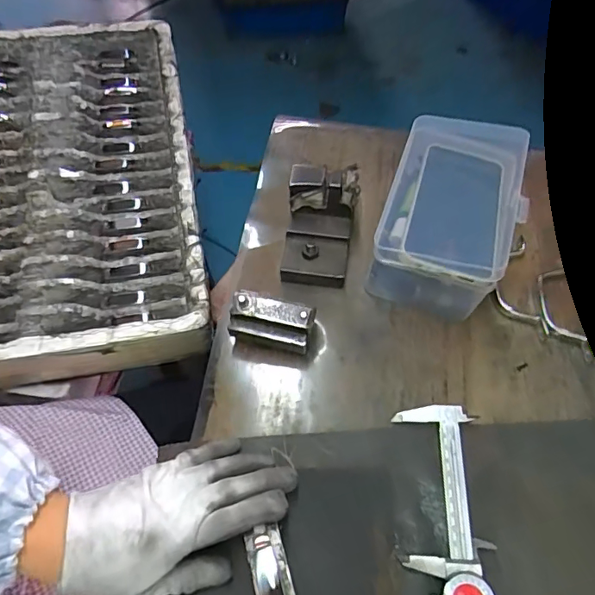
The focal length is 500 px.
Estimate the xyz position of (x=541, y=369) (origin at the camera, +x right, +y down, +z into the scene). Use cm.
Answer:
(22.5, 6.6, 46.1)

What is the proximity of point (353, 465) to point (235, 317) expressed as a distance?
155 millimetres

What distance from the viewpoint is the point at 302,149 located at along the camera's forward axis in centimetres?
58.1

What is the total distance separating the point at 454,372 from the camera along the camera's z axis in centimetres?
45.8

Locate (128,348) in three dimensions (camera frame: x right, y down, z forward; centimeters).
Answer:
(-18.3, 5.5, 54.0)

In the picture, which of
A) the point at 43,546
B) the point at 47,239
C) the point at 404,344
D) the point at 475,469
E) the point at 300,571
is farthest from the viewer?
the point at 47,239

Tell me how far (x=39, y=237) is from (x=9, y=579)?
0.390 meters

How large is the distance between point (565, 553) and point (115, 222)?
58.3cm

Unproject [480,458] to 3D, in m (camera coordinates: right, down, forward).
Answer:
(0.152, 0.133, 0.415)

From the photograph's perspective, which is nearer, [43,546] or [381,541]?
[43,546]

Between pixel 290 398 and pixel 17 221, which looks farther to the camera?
pixel 17 221

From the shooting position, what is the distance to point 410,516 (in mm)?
385

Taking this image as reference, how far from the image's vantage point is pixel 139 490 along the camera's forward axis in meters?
0.359

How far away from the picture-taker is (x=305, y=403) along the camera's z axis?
1.416 ft

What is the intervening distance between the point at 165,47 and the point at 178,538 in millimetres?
715

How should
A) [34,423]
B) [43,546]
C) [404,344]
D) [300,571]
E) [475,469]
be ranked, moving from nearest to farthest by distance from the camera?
[43,546], [300,571], [475,469], [404,344], [34,423]

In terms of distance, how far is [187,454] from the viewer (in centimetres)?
39.3

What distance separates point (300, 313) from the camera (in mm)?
418

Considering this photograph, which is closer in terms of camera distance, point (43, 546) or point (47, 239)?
point (43, 546)

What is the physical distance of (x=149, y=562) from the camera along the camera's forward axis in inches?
12.85

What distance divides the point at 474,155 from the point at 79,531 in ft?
1.585

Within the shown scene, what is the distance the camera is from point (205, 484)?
1.198ft

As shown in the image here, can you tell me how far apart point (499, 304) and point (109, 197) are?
0.493 meters
